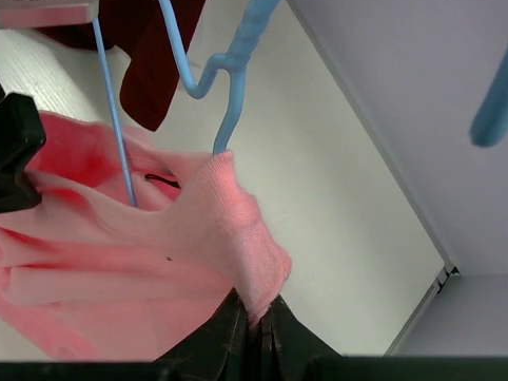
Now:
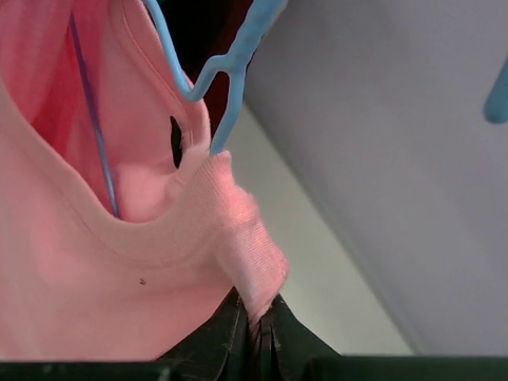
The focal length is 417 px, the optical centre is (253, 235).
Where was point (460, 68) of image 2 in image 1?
out of view
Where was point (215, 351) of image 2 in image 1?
on the gripper
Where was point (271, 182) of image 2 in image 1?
[282, 39]
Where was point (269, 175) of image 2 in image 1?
[279, 31]
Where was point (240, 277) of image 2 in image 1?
moved
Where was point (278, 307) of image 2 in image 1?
on the gripper
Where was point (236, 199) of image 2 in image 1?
moved
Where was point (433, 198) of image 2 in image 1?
[480, 56]
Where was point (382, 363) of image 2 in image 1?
on the gripper
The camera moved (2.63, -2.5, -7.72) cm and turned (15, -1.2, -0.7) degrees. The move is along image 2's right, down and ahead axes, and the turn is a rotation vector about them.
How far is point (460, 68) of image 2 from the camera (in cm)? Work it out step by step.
Match in image 1: out of view, so can't triangulate
Depth ≈ 53.0 cm
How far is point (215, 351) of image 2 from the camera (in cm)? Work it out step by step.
Match in image 1: it moves with the camera, so can't triangulate
Depth ≈ 8.4 cm
